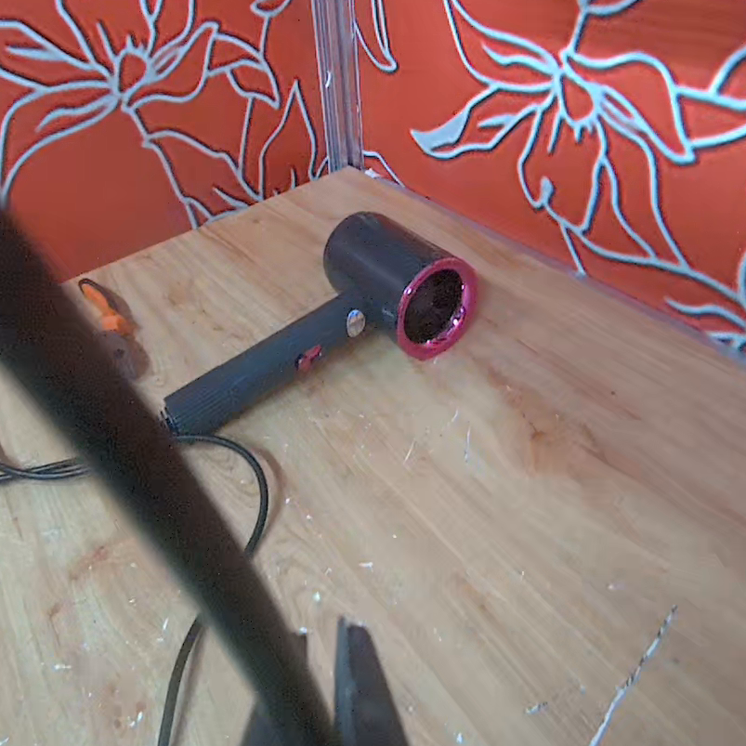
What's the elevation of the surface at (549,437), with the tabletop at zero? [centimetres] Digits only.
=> 0.0
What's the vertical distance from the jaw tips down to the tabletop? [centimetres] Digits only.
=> 21.0
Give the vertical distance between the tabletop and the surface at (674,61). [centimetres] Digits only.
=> 16.6
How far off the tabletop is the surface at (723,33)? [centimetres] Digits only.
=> 18.7
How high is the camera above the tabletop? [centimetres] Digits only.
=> 30.5
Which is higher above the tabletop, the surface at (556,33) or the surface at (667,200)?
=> surface at (556,33)
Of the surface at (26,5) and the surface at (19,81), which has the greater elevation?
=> surface at (26,5)
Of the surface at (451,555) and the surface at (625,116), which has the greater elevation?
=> surface at (625,116)
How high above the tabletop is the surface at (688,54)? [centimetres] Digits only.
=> 17.2
